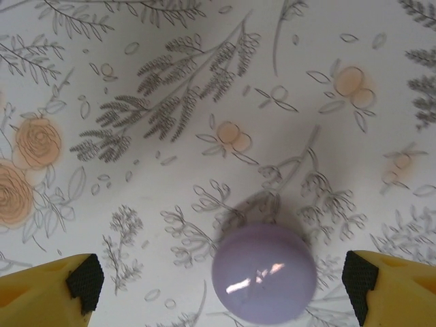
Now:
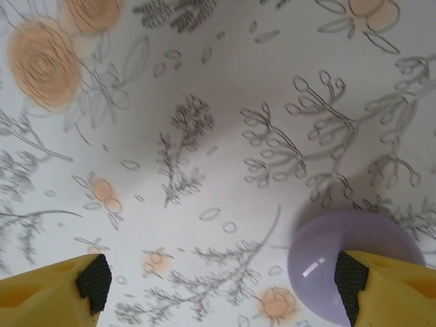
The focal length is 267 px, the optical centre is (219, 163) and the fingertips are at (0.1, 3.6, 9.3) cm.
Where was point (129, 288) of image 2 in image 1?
out of view
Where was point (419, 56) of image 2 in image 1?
[272, 165]
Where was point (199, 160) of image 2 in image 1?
[137, 253]
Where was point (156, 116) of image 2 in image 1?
[98, 223]
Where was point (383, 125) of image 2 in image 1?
[262, 212]
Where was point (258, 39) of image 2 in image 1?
[163, 163]
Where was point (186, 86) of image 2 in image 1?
[117, 199]
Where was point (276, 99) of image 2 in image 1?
[184, 202]
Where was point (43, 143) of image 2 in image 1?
[4, 254]
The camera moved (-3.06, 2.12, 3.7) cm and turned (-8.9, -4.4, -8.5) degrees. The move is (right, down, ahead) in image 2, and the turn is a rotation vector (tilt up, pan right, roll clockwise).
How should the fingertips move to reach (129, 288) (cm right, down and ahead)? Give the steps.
Match in image 1: out of view, so can't triangulate
Depth ~ 15.6 cm
Right of the camera = (x - centre x) * depth / focal length = (129 - 219) * 15.6 / 267 = -5.3 cm
Down from the camera = (y - centre y) * depth / focal length = (288 - 163) * 15.6 / 267 = 7.3 cm
From the fingertips = (right, down, depth) - fingertips = (-5.3, 7.3, 15.6) - (0.1, 3.6, 9.3) = (-5.4, 3.7, 6.3) cm
Between the fingers? no
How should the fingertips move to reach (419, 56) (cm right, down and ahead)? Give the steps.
Match in image 1: (272, 165)
Lens distortion: small
With the camera's turn undone = (272, 165) rotated by (8.9, 4.4, 8.5) degrees = (296, 133)
Shift in x = 296 - 419 = -123 px
Pixels from centre = 296 - 219 = 77 px
Depth = (focal length * move right - pixels from centre * move ahead) / shift = (267 * (-3.06) - 77 * 3.7) / (-123) = (-817.02 - 284.9) / (-123) = -1101.92 / (-123) = 9.0 cm
Right of the camera = (x - centre x) * depth / focal length = (419 - 219) * 9.0 / 267 = 6.7 cm
Down from the camera = (y - centre y) * depth / focal length = (56 - 163) * 9.0 / 267 = -3.6 cm
From the fingertips = (right, down, depth) - fingertips = (6.7, -3.6, 9.0) - (0.1, 3.6, 9.3) = (6.6, -7.2, -0.3) cm
Between the fingers? no
